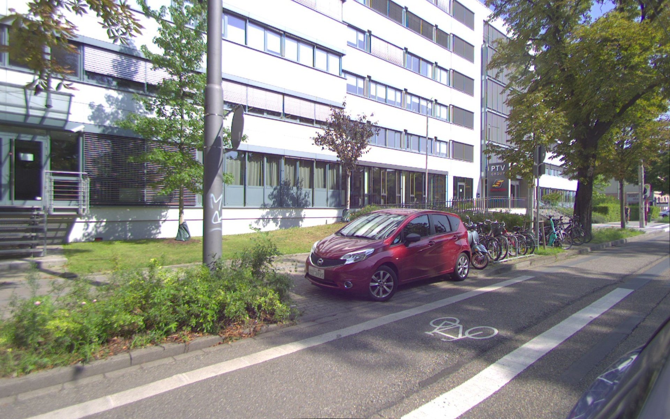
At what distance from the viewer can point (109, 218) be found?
13.0 metres

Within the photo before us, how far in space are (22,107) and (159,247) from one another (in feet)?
21.5

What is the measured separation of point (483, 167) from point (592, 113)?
17829 millimetres

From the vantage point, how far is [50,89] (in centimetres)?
402

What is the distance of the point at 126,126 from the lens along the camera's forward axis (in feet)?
38.3

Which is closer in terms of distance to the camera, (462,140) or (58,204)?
(58,204)

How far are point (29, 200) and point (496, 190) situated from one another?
1328 inches

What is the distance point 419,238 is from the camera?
638 cm

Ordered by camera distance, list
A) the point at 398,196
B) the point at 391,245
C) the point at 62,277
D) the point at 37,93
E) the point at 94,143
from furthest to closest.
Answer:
the point at 398,196 > the point at 94,143 > the point at 62,277 > the point at 391,245 > the point at 37,93

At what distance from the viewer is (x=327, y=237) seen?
6627 mm

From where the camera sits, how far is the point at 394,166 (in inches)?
1004

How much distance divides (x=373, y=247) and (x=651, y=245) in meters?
15.0

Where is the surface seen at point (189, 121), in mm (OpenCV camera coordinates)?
(-4376, -2514, 10757)

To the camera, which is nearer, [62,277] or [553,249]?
[62,277]

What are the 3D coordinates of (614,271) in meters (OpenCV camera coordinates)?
(6.64, 1.48, 8.10)

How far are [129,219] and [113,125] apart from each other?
3.43m

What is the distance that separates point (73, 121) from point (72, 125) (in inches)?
5.5

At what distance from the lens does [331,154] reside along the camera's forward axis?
19.6 meters

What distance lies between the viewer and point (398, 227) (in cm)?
633

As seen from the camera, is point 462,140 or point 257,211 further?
point 462,140

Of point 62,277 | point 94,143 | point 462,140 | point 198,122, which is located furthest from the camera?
point 462,140

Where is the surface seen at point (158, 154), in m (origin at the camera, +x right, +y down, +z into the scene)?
(-5.13, -1.48, 10.37)

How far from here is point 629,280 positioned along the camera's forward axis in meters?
7.18
